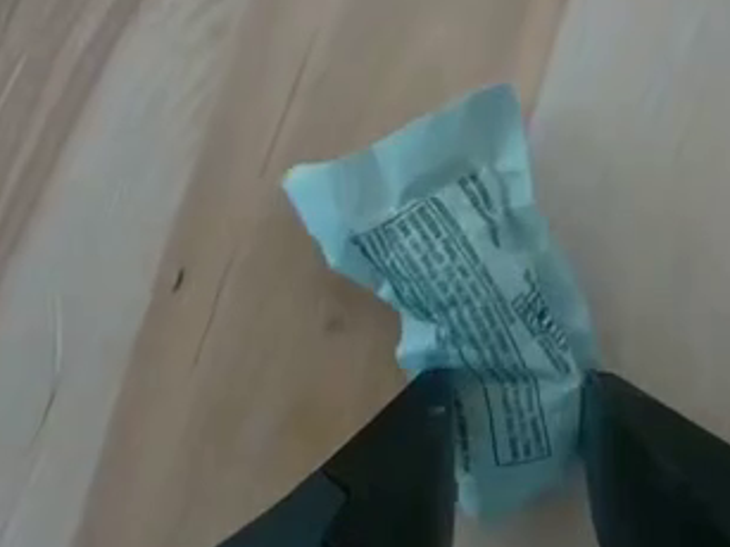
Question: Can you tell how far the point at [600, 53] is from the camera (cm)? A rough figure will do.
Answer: About 10 centimetres

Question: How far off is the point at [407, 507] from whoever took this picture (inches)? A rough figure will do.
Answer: About 3 inches

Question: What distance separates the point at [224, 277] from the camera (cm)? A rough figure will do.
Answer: About 10 centimetres

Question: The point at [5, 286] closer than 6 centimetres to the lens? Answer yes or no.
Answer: No

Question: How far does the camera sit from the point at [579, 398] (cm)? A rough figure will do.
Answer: About 10 centimetres

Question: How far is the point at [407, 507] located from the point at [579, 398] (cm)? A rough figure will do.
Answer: About 4 centimetres

